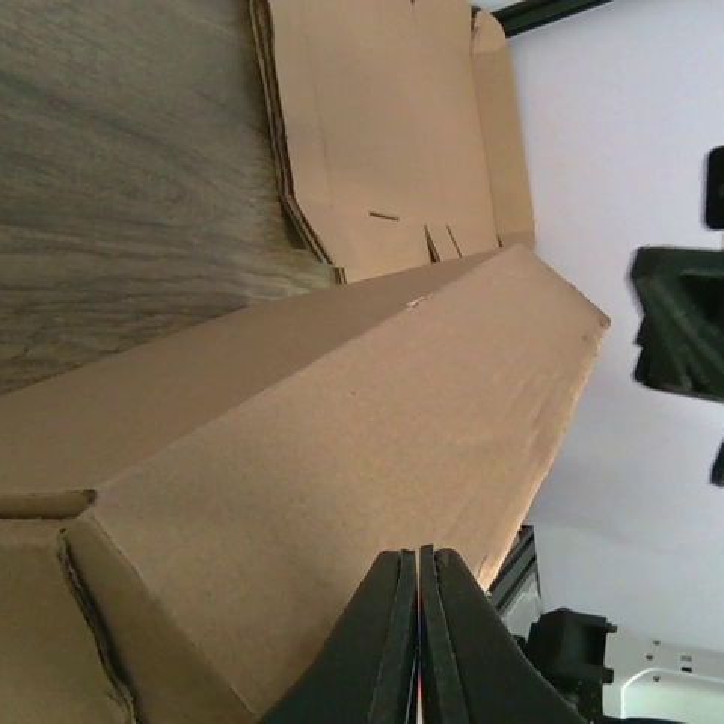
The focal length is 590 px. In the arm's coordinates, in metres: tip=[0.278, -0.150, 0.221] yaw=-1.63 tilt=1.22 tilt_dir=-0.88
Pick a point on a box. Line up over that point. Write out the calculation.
Box: pixel (159, 521)
Where the gripper would land: (339, 579)
Gap right in the picture ≈ -0.028 m
Gap up in the picture ≈ 0.010 m
Picture right, in the arm's axes = (cos(yaw), sin(yaw)) = (cos(-1.63), sin(-1.63)) = (-0.059, -0.998)
Picture up, in the arm's axes = (-sin(yaw), cos(yaw)) = (0.998, -0.059)
Move = gap right · picture right + gap up · picture up = -0.028 · (-0.059, -0.998) + 0.010 · (0.998, -0.059) = (0.012, 0.027) m
New position = tip + move = (0.278, -0.150) + (0.012, 0.027) = (0.290, -0.123) m
Length of the move = √(0.012² + 0.027²) = 0.030 m
Lined up before moving (within 0.02 m)? 0.030 ≥ 0.02, so no
